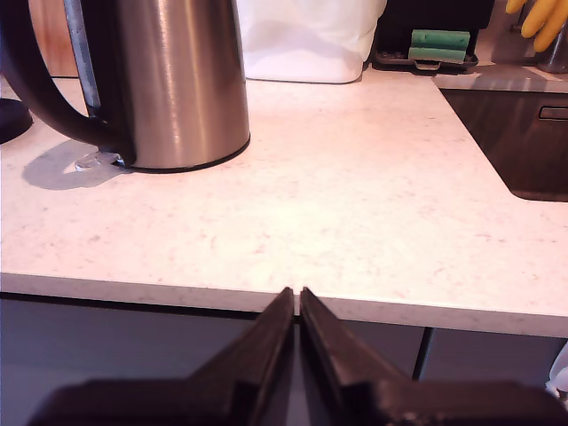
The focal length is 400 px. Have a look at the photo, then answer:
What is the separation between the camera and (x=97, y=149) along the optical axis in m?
0.420

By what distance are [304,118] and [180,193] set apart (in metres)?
0.223

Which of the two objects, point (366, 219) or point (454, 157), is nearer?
point (366, 219)

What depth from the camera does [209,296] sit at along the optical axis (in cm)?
25.6

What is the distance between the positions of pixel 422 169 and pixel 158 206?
24.5 centimetres

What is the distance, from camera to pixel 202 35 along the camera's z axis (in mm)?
334

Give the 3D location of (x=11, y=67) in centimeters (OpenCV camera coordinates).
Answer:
(-18.1, -9.5, 26.4)

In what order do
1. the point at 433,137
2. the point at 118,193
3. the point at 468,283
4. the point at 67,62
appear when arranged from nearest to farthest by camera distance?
the point at 468,283, the point at 118,193, the point at 433,137, the point at 67,62

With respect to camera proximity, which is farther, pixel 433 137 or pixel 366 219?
pixel 433 137

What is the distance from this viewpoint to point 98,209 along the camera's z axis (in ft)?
1.066

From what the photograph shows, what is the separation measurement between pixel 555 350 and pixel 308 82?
20.00 inches

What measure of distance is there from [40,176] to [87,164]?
40mm

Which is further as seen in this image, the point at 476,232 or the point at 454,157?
the point at 454,157

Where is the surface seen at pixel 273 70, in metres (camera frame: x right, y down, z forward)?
(-0.024, -0.224, 0.635)

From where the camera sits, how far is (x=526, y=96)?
0.700 m

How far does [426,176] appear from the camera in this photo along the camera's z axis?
37.7 cm

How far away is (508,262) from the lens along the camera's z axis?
0.273 meters

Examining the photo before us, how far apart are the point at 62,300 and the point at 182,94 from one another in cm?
18.5

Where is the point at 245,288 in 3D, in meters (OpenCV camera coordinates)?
(-0.027, 0.047, 0.251)

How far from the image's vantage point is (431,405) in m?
0.053

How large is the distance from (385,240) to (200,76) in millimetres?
207

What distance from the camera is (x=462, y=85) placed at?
0.700 m

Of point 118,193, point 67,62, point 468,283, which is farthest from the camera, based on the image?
point 67,62
